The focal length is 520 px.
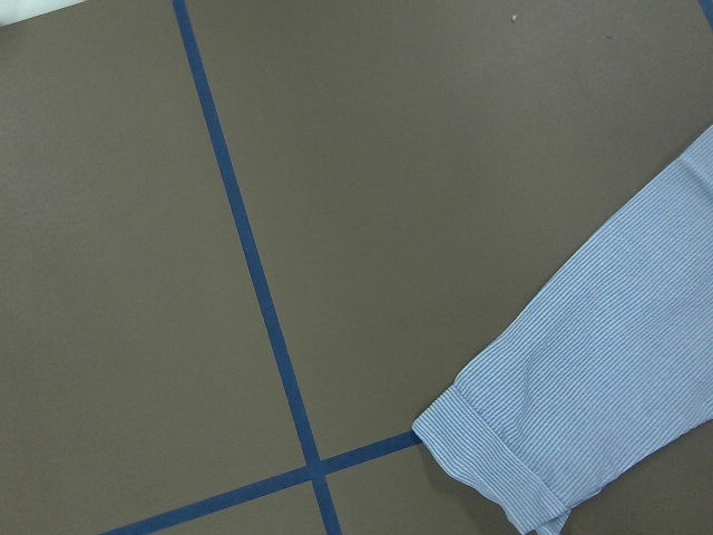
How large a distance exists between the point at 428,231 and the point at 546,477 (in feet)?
0.608

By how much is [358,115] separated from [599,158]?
184 mm

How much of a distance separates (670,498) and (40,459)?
43.4 centimetres

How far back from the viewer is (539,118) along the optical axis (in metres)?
0.392

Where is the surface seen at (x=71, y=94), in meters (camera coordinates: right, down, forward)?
(-0.220, -0.136, 0.398)

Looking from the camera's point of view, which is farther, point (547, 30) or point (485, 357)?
point (547, 30)

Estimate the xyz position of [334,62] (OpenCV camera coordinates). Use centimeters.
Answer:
(-1.7, -16.0, 40.0)

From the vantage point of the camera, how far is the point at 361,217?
0.382 meters

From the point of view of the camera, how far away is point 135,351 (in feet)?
1.209

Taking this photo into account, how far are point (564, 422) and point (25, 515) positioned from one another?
1.229ft

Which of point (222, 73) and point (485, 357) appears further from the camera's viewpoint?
point (222, 73)

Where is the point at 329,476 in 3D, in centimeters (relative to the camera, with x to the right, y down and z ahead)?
(-1.9, 14.1, 35.5)

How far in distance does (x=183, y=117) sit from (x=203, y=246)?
0.335 feet

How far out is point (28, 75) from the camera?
40.1 cm

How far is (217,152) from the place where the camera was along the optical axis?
1.281 ft

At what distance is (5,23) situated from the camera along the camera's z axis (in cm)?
40.9

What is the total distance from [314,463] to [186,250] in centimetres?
17.7

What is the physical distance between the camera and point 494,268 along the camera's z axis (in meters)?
0.376

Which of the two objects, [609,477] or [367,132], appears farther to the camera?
[367,132]

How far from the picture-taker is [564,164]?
387mm

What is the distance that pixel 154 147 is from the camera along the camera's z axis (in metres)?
0.391
